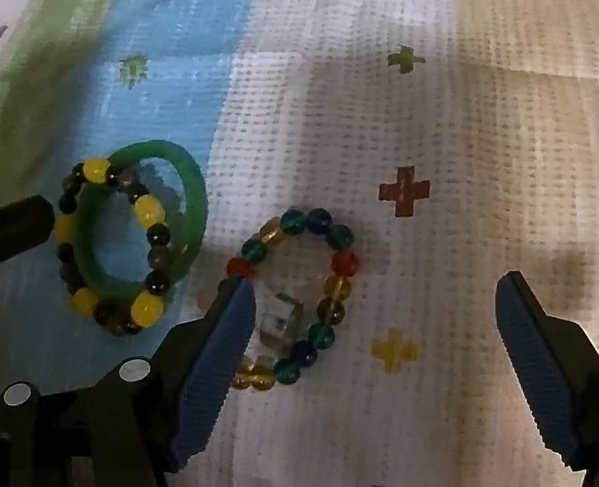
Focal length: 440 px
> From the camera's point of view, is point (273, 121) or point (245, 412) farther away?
point (273, 121)
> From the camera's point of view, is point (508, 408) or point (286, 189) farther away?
point (286, 189)
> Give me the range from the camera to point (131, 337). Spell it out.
seven inches
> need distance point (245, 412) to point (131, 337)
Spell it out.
two inches
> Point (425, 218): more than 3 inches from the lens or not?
yes
